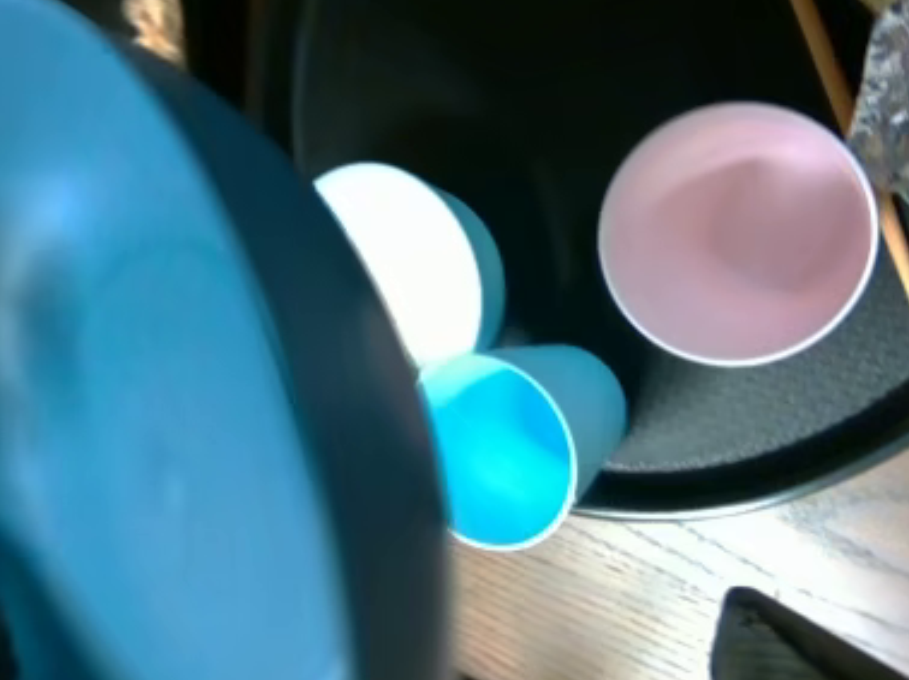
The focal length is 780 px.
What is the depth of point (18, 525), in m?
0.22
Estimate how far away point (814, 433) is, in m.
0.30
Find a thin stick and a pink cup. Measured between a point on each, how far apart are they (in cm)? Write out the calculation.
Thin stick: pixel (838, 90), depth ≈ 27.0 cm
Pink cup: pixel (741, 207), depth ≈ 23.8 cm
Gap in the image plane ≈ 6.9 cm
Depth gap = 27.0 - 23.8 = 3.2 cm
Distance = √(gap in the image plane² + depth gap²) = √(6.9² + 3.2²) = 7.6 cm
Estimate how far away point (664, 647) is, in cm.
35.8
